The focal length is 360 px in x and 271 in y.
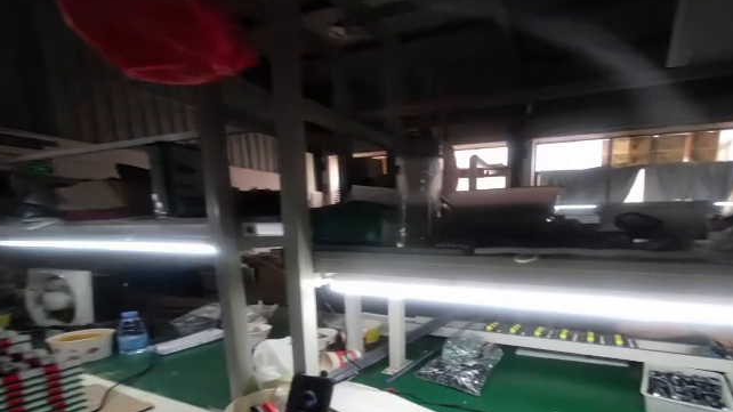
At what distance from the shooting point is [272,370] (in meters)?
0.669

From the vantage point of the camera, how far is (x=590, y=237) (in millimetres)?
410

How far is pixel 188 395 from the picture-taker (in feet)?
2.665

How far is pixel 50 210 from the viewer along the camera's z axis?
1049mm

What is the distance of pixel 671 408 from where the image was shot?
477 millimetres

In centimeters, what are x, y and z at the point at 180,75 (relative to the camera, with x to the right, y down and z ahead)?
(-20.0, -18.7, 51.5)

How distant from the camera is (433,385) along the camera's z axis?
0.719m

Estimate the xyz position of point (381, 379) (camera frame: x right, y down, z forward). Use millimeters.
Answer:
(29, 552, 787)

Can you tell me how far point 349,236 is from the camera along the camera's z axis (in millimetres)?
614

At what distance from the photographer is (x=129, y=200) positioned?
0.945 metres

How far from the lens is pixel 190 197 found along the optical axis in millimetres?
805

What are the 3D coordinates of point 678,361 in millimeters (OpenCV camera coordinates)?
(702, 455, 617)
